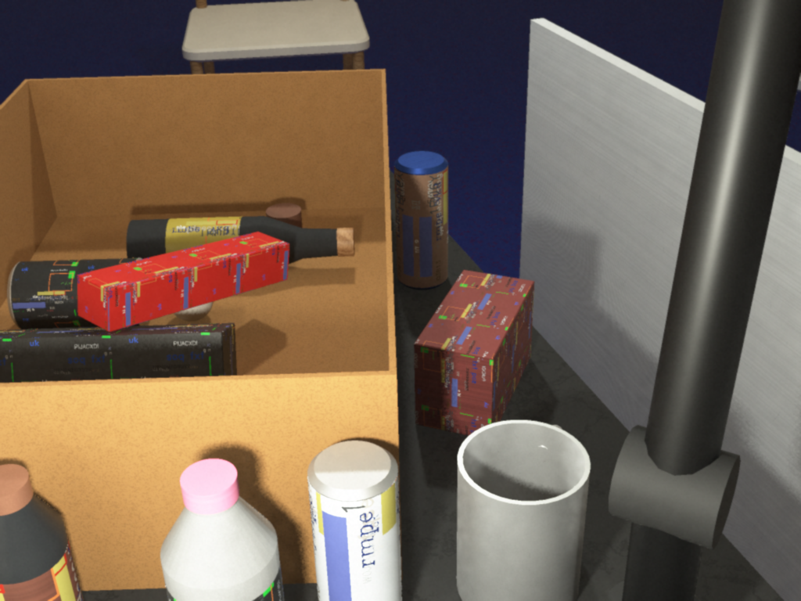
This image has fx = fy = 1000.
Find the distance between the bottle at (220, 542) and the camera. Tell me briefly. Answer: The camera is 0.533 meters from the bottle at (220, 542).
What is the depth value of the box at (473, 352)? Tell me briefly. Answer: Its depth is about 0.782 meters.
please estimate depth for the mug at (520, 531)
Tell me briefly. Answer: It's about 0.605 meters away.
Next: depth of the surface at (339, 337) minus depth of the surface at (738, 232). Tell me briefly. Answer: The surface at (339, 337) is 0.464 meters farther back.
